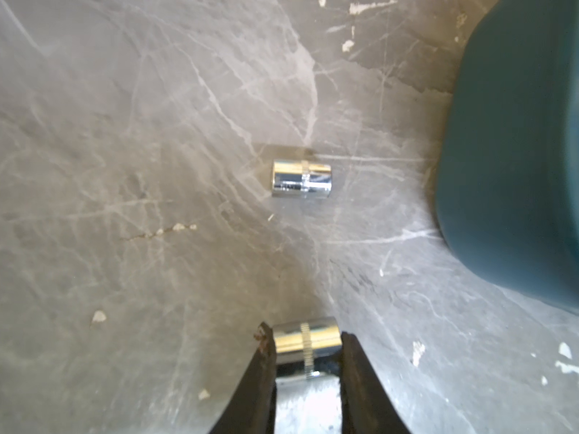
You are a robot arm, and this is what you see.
the tabletop located at x=107, y=150 observed depth	10 cm
pixel x=326, y=166 depth	10 cm
camera-to-storage box located at x=520, y=169 distance	7 cm
the socket located at x=308, y=349 distance from lens	8 cm
pixel x=125, y=147 distance from viewpoint	10 cm
